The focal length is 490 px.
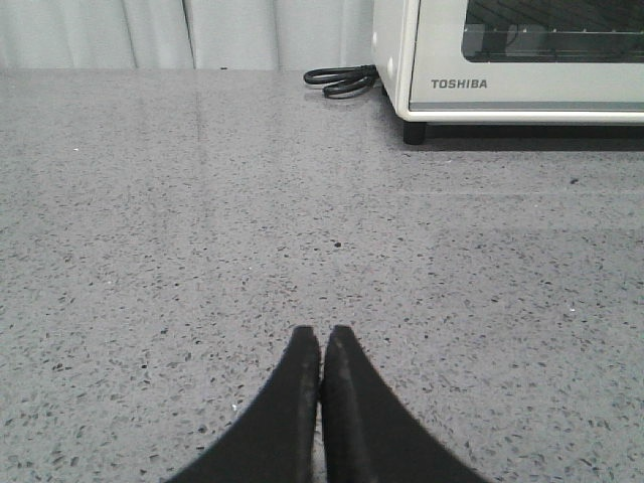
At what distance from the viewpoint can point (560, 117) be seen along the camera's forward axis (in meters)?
0.352

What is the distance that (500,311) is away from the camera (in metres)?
0.224

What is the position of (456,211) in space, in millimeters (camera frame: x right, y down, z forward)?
(82, -6, 305)

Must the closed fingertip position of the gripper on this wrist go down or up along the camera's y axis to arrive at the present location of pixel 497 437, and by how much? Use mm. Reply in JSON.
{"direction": "down", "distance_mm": 40}

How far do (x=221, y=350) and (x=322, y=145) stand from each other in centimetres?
23.2

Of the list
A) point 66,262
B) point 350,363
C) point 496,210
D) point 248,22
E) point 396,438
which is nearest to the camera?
point 396,438

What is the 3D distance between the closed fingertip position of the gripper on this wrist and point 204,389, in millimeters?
87

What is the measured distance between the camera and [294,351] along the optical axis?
0.097 m

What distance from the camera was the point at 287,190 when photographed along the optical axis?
0.331 meters

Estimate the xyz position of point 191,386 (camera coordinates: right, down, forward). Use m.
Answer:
(-0.049, 0.062, 0.187)

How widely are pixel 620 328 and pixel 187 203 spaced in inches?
9.51

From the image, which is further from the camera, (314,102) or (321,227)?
(314,102)

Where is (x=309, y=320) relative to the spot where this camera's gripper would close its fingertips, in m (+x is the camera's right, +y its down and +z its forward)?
(-0.005, 0.011, 0.102)

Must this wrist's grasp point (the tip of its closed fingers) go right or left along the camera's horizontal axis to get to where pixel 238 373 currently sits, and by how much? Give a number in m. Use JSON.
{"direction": "left", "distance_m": 0.032}

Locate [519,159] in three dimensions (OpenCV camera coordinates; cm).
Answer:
(14.8, -4.7, 37.5)

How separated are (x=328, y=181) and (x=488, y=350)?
0.173 metres

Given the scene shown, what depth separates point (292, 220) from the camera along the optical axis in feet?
0.969

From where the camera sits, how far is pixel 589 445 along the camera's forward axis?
0.166m

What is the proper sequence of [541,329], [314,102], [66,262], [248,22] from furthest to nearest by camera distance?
[248,22], [314,102], [66,262], [541,329]

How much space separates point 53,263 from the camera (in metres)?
0.257

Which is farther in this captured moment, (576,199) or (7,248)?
(576,199)

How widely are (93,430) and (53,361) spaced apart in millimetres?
42

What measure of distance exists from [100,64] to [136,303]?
0.491 meters

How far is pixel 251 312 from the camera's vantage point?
22.4cm

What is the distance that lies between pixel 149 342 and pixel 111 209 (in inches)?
5.06

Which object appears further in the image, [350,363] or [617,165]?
[617,165]

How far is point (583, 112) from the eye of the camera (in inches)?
13.88
